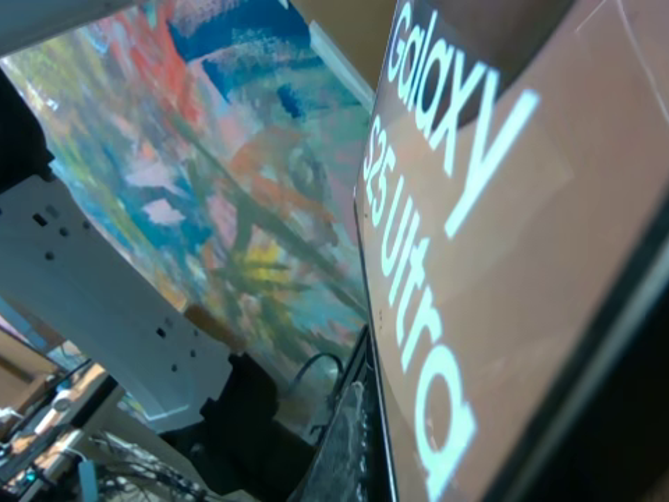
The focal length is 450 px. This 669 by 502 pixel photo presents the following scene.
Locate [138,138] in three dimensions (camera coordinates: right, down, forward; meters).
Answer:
(-0.463, -0.267, 1.113)

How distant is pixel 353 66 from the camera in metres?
0.73

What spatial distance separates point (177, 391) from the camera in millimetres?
336

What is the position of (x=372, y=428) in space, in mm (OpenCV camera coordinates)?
(6, 28, 72)

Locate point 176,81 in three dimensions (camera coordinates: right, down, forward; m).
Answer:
(-0.316, -0.341, 0.934)

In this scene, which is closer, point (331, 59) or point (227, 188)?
point (331, 59)

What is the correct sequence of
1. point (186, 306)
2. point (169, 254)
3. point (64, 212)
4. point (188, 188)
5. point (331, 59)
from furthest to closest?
1. point (186, 306)
2. point (169, 254)
3. point (188, 188)
4. point (331, 59)
5. point (64, 212)

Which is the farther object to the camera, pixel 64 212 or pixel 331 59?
pixel 331 59

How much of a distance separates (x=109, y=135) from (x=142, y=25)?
37.1cm

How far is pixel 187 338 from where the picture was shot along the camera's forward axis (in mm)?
343

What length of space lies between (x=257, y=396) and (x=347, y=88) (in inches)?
22.05

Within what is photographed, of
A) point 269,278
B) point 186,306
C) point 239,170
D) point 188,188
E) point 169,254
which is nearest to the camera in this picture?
point 239,170

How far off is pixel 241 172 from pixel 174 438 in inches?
29.99

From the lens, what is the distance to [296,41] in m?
0.75

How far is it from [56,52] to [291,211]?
0.61 metres

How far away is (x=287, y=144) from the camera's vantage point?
91.9cm

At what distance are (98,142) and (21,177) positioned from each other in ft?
3.34

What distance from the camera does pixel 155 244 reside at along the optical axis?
56.83 inches

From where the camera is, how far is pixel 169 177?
1.17 m

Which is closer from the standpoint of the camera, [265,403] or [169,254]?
[265,403]

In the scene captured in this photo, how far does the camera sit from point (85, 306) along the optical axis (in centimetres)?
30.3

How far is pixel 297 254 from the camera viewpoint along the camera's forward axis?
3.829 ft

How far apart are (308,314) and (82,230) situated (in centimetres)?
106.7
